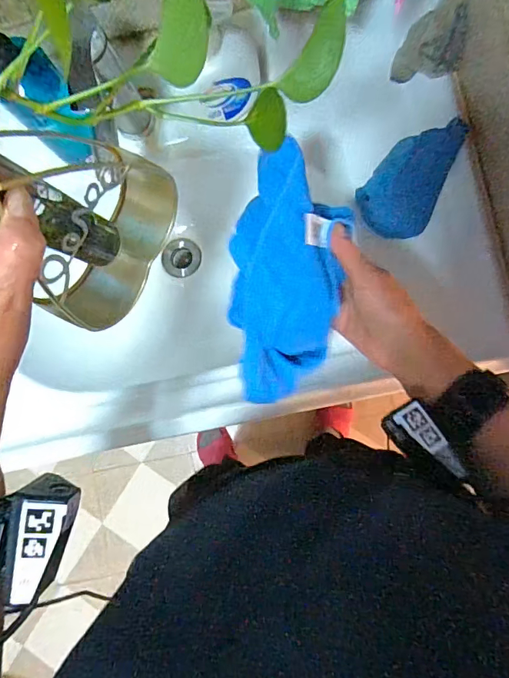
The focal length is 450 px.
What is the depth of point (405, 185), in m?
0.522
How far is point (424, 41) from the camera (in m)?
0.496
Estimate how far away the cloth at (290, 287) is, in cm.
42.5
